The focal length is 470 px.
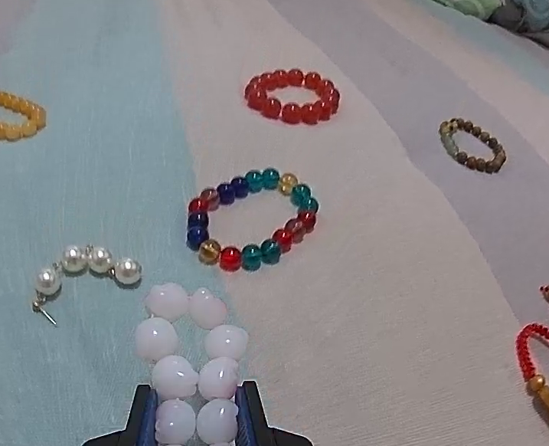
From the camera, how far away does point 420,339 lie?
19.9 centimetres

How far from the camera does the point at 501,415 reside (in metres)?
0.18

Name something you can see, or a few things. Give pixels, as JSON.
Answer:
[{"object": "brown wooden bracelet", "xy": [474, 145]}, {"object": "yellow bracelet", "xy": [3, 114]}, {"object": "red bead bracelet", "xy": [292, 95]}, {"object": "multicolour glass bracelet", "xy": [252, 227]}, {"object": "pale pink bead bracelet", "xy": [191, 392]}]

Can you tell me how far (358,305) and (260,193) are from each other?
3.17 inches

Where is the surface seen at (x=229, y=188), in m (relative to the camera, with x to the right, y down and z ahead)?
(-0.023, -0.017, 0.238)

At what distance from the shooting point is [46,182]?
231mm

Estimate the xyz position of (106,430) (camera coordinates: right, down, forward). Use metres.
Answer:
(-0.057, 0.071, 0.144)

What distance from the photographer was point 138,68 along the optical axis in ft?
1.15

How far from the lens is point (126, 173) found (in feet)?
0.81

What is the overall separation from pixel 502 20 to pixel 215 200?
2.724ft

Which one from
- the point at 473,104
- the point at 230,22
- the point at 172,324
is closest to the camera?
the point at 172,324

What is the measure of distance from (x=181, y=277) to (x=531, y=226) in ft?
0.75

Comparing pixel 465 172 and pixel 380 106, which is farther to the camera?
pixel 380 106

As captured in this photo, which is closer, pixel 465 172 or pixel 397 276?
pixel 397 276

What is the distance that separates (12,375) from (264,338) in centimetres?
10.1

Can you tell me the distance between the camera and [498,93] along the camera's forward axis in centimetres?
45.0

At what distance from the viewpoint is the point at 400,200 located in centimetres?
26.9

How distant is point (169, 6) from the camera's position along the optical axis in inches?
19.50
